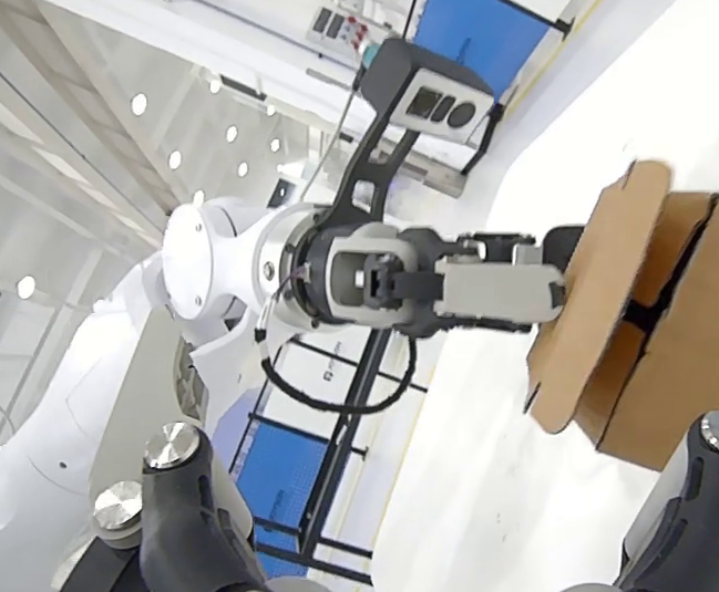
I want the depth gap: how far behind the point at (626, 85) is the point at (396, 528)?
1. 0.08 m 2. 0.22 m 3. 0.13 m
2.
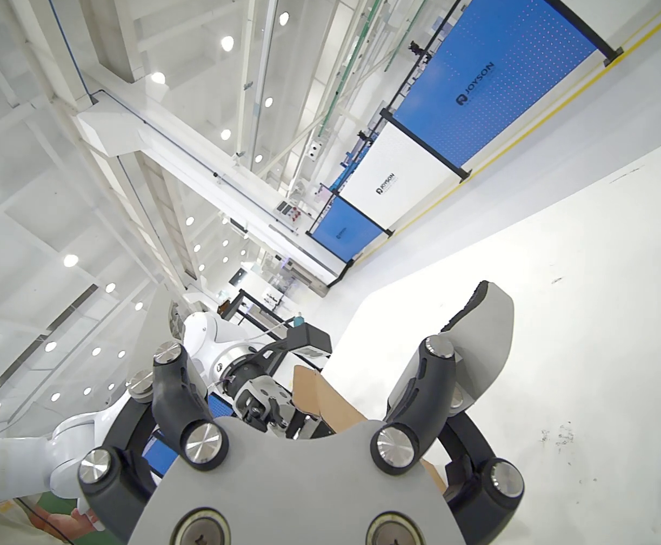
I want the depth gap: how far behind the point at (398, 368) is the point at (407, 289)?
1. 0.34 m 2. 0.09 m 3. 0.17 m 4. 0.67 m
3.
